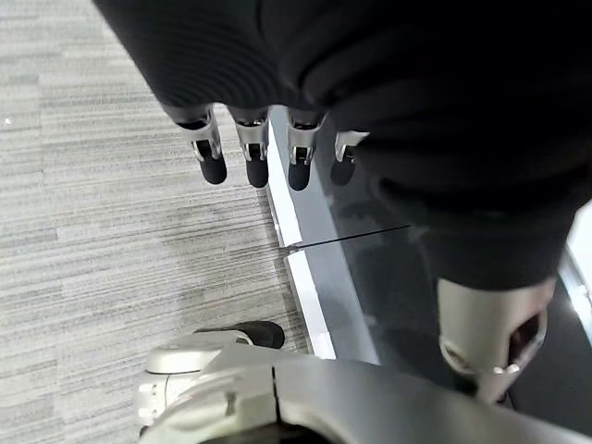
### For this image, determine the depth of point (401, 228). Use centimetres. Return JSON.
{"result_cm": 61}

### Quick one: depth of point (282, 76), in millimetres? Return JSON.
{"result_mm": 68}

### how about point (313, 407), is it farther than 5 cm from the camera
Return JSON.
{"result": true}

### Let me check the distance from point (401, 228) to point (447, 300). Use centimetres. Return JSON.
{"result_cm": 57}

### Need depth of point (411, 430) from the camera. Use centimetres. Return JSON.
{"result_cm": 7}

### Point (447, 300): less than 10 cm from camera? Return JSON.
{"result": true}

